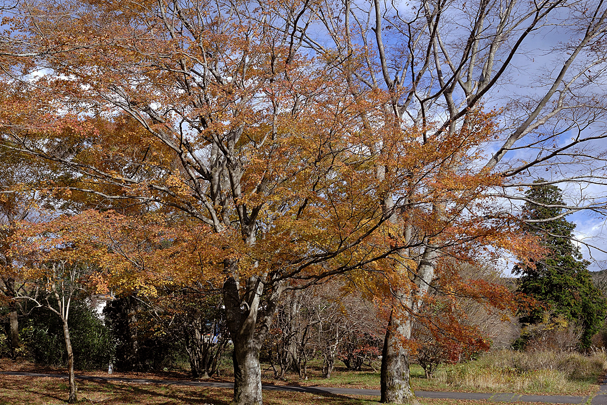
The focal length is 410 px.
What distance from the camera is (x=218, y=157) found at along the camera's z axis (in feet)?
38.1

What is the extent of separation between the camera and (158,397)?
1095 cm

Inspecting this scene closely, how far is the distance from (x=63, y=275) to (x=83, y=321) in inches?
350

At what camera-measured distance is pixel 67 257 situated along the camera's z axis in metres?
9.99

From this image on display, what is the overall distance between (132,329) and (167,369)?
2.65m

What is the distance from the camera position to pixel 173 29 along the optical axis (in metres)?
10.9

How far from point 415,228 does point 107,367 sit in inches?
579

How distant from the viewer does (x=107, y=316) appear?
727 inches

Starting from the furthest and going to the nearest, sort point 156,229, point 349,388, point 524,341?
point 524,341, point 349,388, point 156,229

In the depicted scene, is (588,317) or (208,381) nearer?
(208,381)

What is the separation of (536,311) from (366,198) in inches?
853

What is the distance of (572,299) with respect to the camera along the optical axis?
25703 mm

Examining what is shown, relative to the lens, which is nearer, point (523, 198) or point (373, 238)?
point (373, 238)

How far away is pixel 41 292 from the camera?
55.8 feet

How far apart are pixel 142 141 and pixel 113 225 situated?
106 inches

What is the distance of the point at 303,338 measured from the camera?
1711 cm

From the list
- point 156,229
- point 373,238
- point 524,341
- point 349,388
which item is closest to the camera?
point 373,238

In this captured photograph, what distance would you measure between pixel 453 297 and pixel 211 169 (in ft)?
25.4

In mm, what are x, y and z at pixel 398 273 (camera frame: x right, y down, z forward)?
(2281, 1709, 9766)

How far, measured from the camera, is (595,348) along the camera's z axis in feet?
82.6

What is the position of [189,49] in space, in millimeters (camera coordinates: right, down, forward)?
(-2961, -3981, 10656)

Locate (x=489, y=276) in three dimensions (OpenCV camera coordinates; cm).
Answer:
(968, 386, 2122)

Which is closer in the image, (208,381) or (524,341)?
(208,381)
